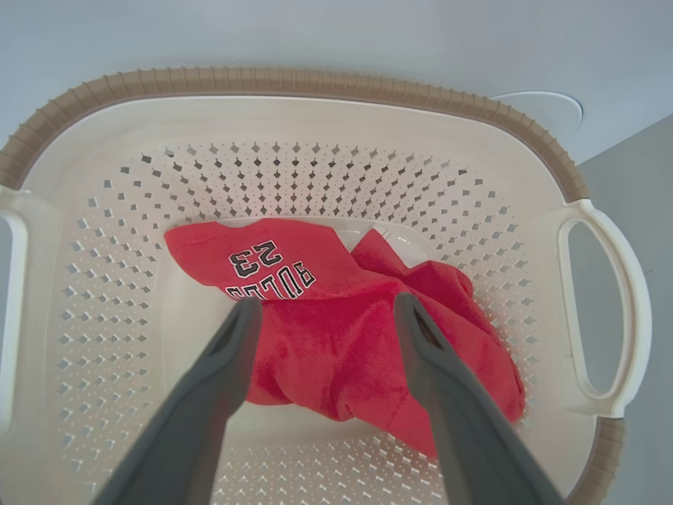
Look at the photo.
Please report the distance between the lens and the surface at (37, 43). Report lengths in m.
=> The depth is 0.173 meters.
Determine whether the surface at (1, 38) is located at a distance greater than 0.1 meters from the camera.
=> yes
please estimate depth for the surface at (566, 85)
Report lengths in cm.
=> That's 23.9 centimeters.
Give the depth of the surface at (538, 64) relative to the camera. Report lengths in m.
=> It's 0.216 meters away.
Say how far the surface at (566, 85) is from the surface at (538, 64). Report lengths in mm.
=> Around 41 millimeters, point to point.
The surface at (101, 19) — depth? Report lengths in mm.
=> 165 millimeters.
